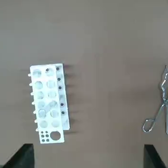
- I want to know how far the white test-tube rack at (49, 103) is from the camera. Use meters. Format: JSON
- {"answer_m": 0.516}
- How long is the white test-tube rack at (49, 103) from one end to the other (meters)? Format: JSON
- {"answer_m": 0.223}
